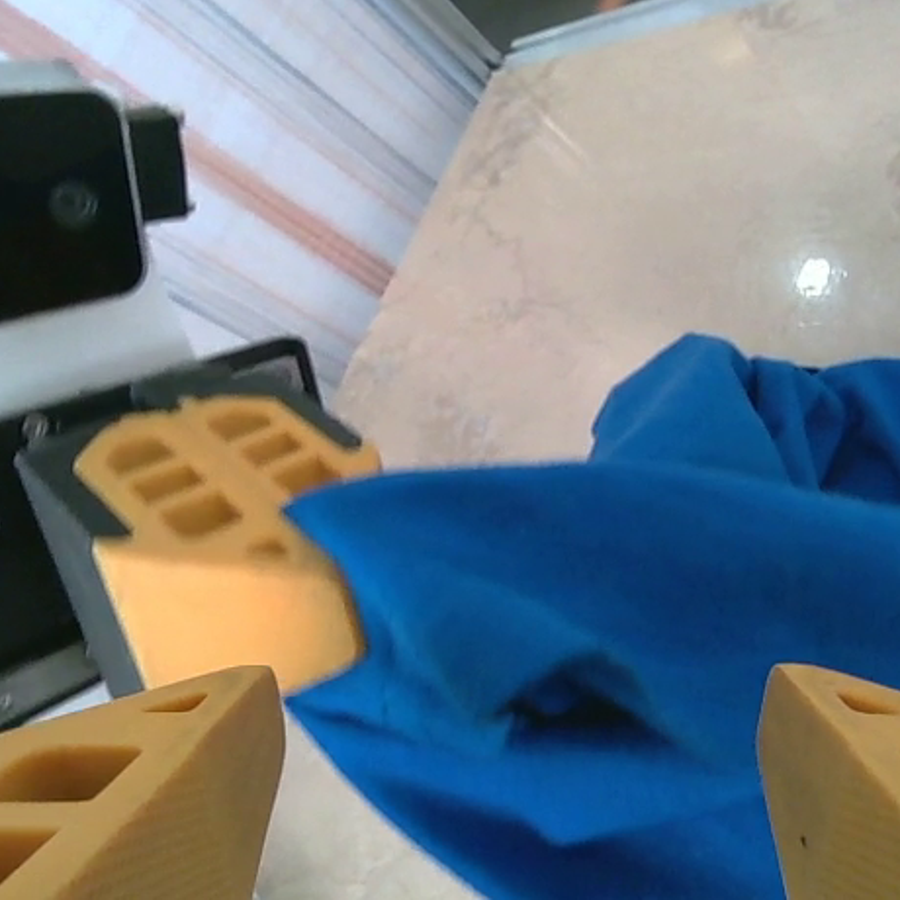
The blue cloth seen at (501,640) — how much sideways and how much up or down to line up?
0.3cm to the left / 0.3cm up
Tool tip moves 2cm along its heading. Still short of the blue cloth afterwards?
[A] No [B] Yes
[A] No
